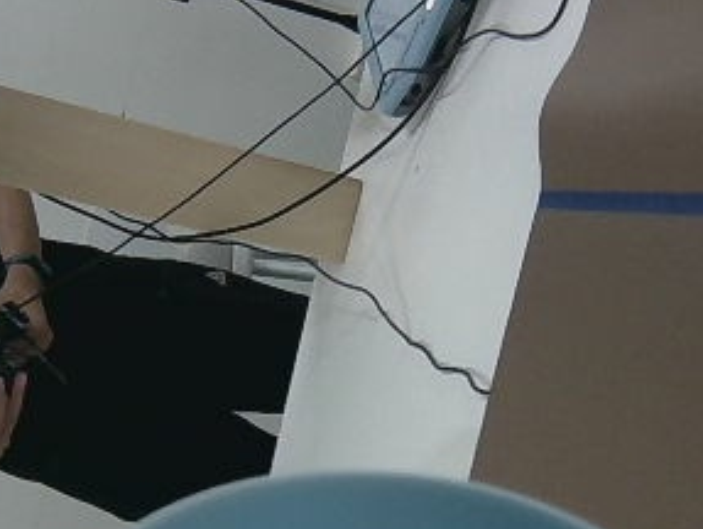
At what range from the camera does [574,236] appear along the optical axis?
597 millimetres

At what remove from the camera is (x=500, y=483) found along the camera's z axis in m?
0.61

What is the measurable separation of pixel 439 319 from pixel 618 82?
1.394 ft

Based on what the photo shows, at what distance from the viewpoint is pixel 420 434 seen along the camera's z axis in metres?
0.97

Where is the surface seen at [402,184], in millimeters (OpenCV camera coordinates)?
(50, -78, 1141)

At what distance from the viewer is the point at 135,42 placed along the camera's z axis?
249.2 centimetres

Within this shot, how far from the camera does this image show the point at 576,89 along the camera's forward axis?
0.63m

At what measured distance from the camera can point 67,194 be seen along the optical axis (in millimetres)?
1152

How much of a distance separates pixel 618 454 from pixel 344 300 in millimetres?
723

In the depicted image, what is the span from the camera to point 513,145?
0.94 m

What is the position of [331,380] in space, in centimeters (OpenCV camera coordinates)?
(-2.1, 12.4, 120.5)

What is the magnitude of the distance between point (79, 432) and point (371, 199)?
0.71 m

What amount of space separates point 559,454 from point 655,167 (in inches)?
5.66

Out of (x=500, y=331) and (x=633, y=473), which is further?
(x=500, y=331)

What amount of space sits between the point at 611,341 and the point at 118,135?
2.398 feet

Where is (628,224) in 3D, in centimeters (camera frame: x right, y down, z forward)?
(13.1, -1.8, 55.3)

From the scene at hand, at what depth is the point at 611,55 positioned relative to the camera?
606mm

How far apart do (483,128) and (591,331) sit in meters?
0.46

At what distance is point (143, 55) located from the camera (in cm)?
249.8
